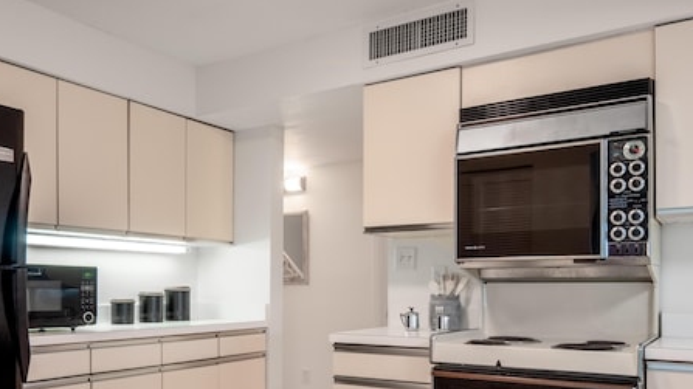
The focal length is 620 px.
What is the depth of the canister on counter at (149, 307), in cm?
359.8
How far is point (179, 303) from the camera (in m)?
3.797
